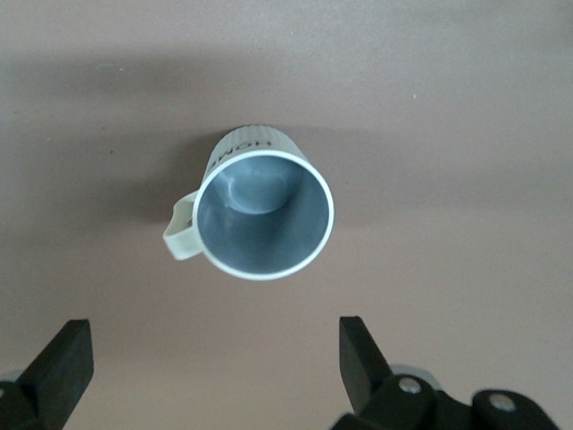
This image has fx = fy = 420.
- From the wrist camera view, how far is the white cup from the fingertips?
- Approx. 0.191 meters.
